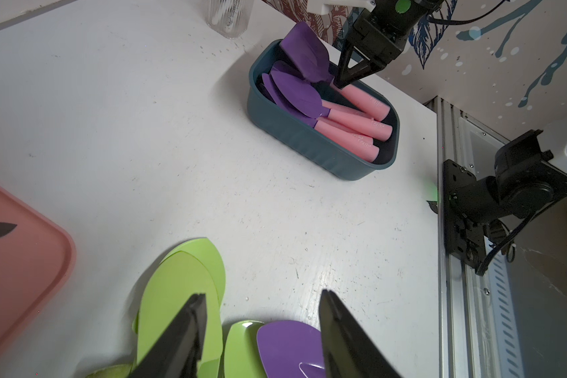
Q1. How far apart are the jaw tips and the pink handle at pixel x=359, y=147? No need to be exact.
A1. 0.29 m

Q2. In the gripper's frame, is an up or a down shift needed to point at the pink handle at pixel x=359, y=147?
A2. down

